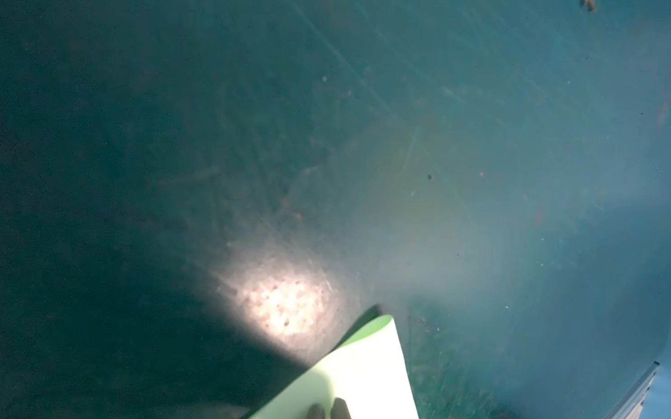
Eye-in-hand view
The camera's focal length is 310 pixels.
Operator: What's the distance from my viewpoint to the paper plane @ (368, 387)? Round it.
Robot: approximately 10 cm
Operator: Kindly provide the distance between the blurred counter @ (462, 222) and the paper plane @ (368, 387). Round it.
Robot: approximately 6 cm
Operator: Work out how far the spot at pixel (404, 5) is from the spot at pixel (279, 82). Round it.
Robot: approximately 4 cm
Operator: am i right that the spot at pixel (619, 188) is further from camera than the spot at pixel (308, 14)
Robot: yes
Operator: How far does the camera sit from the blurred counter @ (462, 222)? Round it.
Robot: approximately 11 cm
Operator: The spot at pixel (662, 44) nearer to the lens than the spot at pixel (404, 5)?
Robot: no
